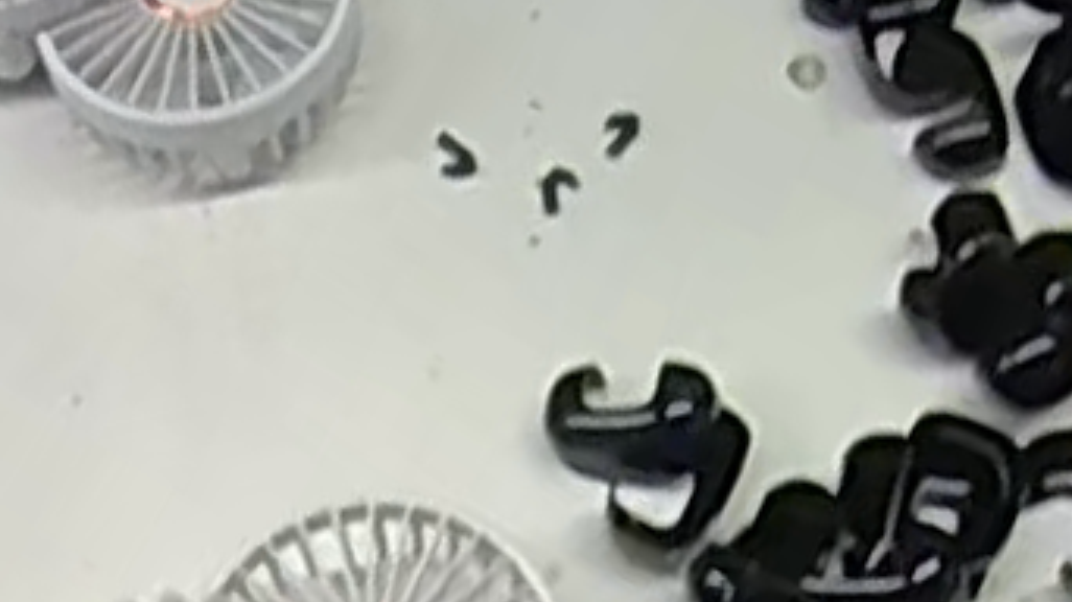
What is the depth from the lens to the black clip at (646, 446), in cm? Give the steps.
Edge pixels: (544, 433), (751, 433)
Physical size parallel to the image plane ≈ 5.1 cm
Size in pixels = 751 - 544 = 207 px
Focal length ≈ 1960 px
Distance from the camera = focal length * physical size / size in pixels = 1960 * 5.1 / 207 = 48.3 cm
